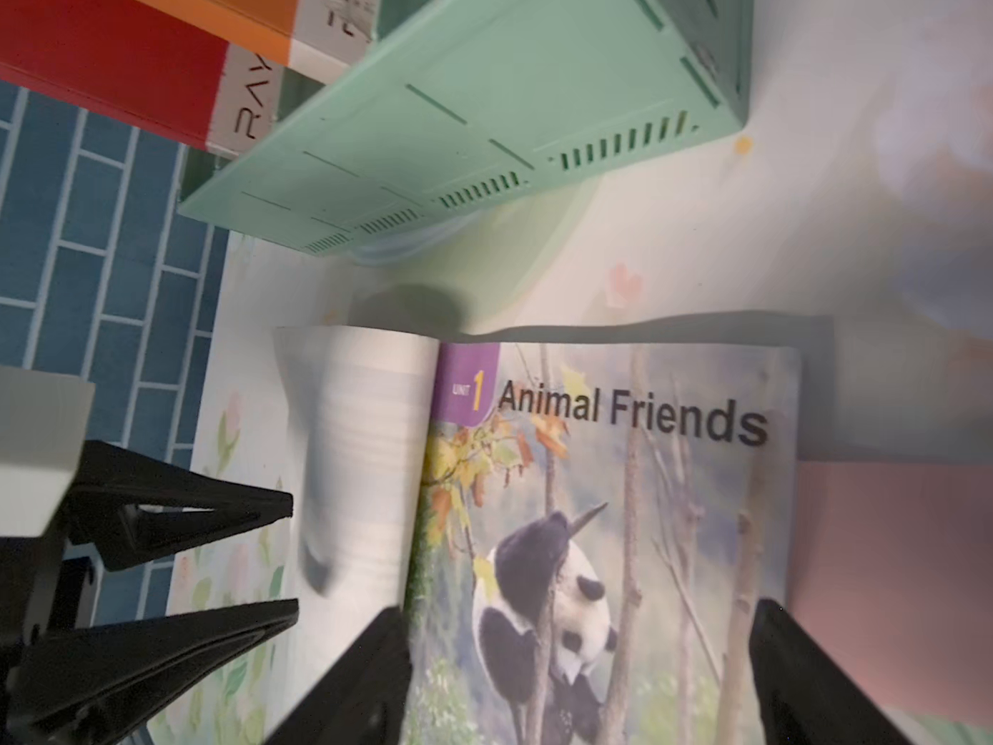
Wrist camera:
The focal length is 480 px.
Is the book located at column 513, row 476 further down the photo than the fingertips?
no
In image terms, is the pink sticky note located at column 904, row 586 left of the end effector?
no
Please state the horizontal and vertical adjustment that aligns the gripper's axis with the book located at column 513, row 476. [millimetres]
left: 20 millimeters; down: 45 millimeters
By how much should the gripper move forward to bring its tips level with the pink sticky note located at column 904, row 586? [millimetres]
19 millimeters
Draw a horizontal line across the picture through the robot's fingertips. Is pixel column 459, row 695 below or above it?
below
